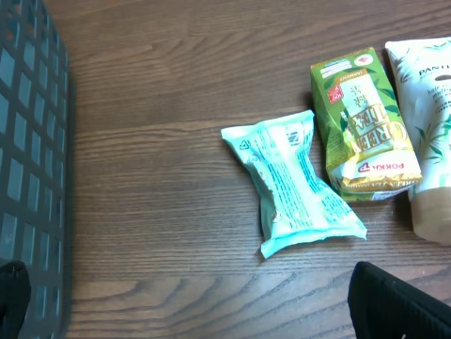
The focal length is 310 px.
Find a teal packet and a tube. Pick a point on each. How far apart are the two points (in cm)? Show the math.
Teal packet: pixel (308, 216), depth ≈ 23.9 cm
Tube: pixel (433, 62), depth ≈ 27.2 cm
Difference across the image ≈ 18.4 cm
Depth difference = 27.2 − 23.9 = 3.3 cm
Distance = √(difference across the image² + depth difference²) = √(18.4² + 3.3²) = 18.7 cm
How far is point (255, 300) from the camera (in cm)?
25.3
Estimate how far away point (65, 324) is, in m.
0.26
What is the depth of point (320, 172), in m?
0.29
